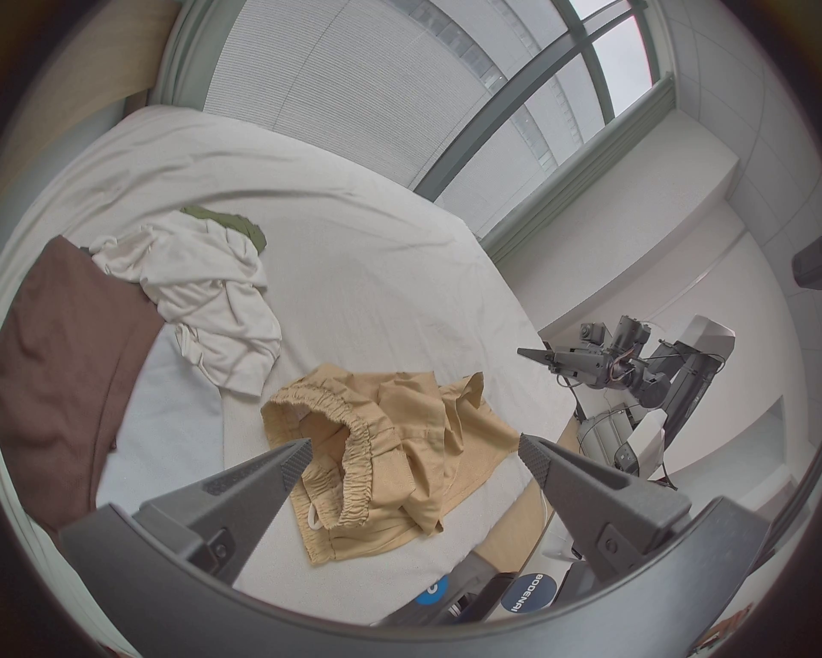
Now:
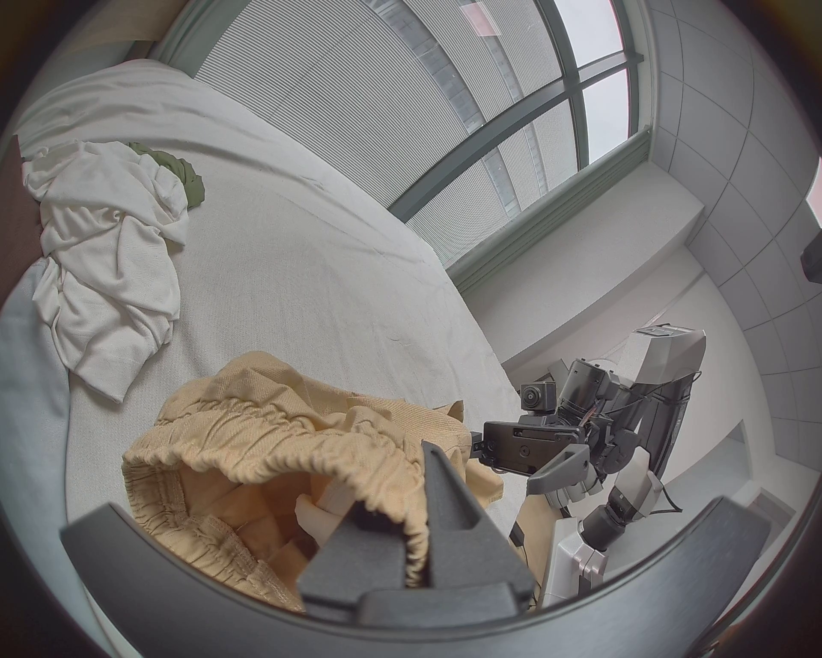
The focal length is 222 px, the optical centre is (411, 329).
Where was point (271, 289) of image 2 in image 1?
[333, 304]
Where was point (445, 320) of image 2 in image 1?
[476, 298]
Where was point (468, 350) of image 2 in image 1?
[500, 323]
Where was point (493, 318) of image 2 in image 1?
[532, 283]
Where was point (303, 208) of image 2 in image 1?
[341, 223]
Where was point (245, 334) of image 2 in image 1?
[324, 340]
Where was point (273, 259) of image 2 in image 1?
[329, 279]
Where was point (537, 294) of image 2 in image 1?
[575, 257]
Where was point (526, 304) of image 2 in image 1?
[564, 268]
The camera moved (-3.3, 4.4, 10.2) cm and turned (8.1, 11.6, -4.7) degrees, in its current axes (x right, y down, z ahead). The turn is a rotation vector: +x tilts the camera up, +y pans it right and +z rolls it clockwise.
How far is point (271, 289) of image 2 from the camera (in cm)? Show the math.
In image 1: (333, 304)
Lens distortion: too large to triangulate
Depth by eye ≈ 25.5 cm
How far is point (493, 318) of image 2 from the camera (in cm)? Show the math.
In image 1: (532, 283)
Lens distortion: too large to triangulate
Depth by eye ≈ 200.1 cm
